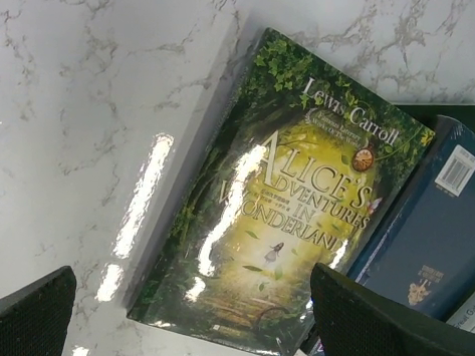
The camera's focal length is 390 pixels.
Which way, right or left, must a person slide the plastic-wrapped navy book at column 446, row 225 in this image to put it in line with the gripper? Left
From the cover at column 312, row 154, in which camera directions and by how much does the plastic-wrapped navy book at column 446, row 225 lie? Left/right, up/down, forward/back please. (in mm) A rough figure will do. 128 millimetres to the right / 48 millimetres down / 56 millimetres forward
